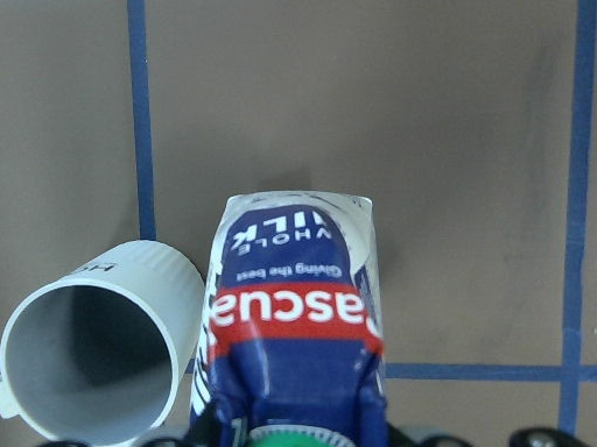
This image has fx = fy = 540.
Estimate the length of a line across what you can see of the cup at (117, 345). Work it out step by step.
Real span: about 8.2 cm
Edges: (16, 307), (184, 371)
Apparent span = sqrt((184 - 16)^2 + (371 - 307)^2) = 180 px
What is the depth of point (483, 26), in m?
0.294
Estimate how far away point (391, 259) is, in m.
0.318
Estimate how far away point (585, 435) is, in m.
0.317
